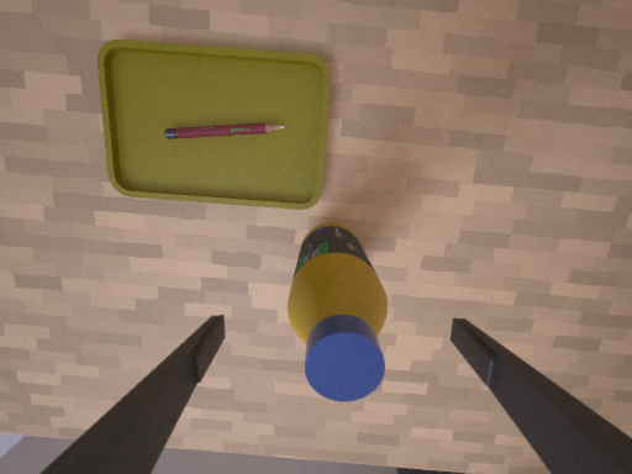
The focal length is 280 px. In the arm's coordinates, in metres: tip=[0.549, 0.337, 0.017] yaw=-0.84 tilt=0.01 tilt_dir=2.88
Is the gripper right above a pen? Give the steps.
Pen: pixel (220, 131)
Where the gripper would land: (333, 288)
Offset right in the picture: about -0.087 m
Offset up in the picture: about 0.094 m
Picture right, in the arm's axes = (cos(yaw), sin(yaw)) = (cos(-0.84), sin(-0.84)) = (0.667, -0.745)
Picture up, in the arm's axes = (-sin(yaw), cos(yaw)) = (0.745, 0.667)
Move = offset right * picture right + offset up * picture up = -0.087 * (0.667, -0.745) + 0.094 * (0.745, 0.667) = (0.012, 0.128) m
New position = tip + move = (0.549, 0.337) + (0.012, 0.128) = (0.561, 0.465) m
Length of the move = sqrt(0.012^2 + 0.128^2) = 0.129 m
Lined up (within 0.02 m)? 0.129 >= 0.02, so no
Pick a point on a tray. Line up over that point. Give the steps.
Tray: pixel (214, 98)
Where the gripper would land: (333, 288)
Offset right in the picture: about -0.092 m
Offset up in the picture: about 0.120 m
Picture right, in the arm's axes = (cos(yaw), sin(yaw)) = (cos(-0.84), sin(-0.84)) = (0.667, -0.745)
Picture up, in the arm's axes = (-sin(yaw), cos(yaw)) = (0.745, 0.667)
Move = offset right * picture right + offset up * picture up = -0.092 * (0.667, -0.745) + 0.120 * (0.745, 0.667) = (0.028, 0.149) m
New position = tip + move = (0.549, 0.337) + (0.028, 0.149) = (0.577, 0.486) m
Length of the move = sqrt(0.028^2 + 0.149^2) = 0.152 m
Lined up before moving (within 0.02 m)? 0.152 >= 0.02, so no
